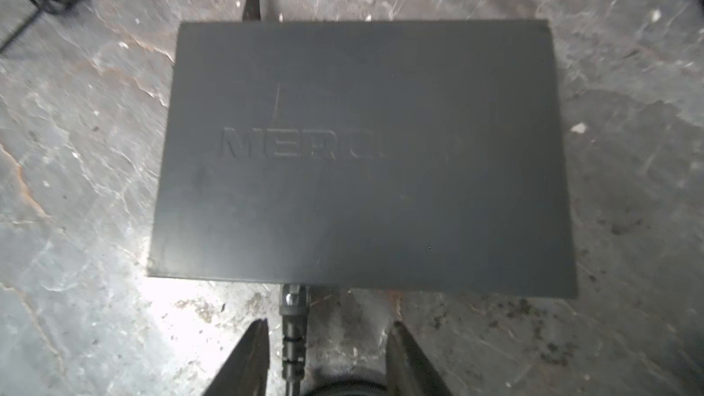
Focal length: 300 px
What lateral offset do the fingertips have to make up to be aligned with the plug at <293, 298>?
Left 1.1 centimeters.
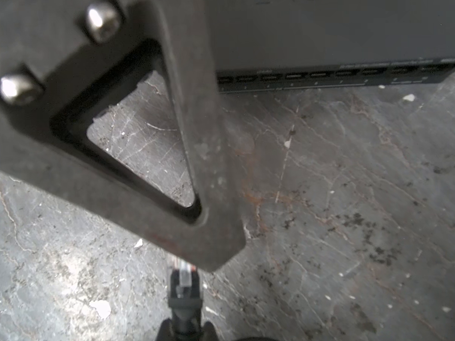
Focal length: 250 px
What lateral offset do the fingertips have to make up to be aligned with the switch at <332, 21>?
Right 8.5 centimeters.
